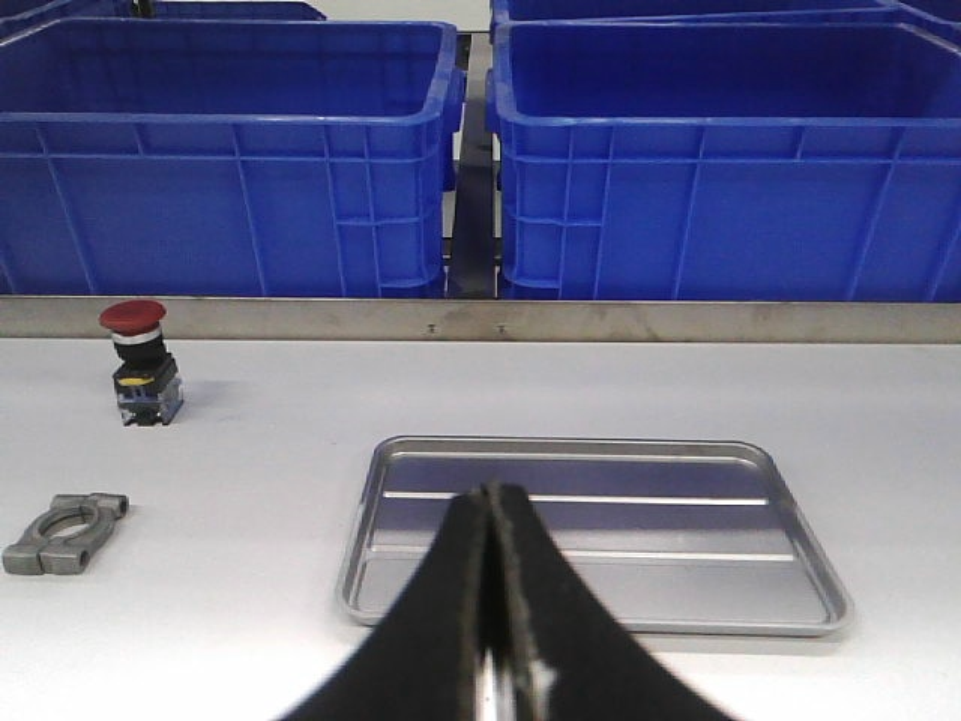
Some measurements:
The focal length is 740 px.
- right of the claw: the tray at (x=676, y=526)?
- Yes.
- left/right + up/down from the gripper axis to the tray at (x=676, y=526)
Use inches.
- To center the tray at (x=676, y=526) on the tool axis, the gripper moves 4.0 in right and 6.3 in down.
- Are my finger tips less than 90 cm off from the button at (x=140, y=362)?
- Yes.
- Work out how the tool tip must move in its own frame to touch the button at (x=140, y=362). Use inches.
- Move 8.7 in left, 4.2 in down and 13.5 in forward.
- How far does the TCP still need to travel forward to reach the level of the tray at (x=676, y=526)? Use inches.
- I'd say 9.5 in.
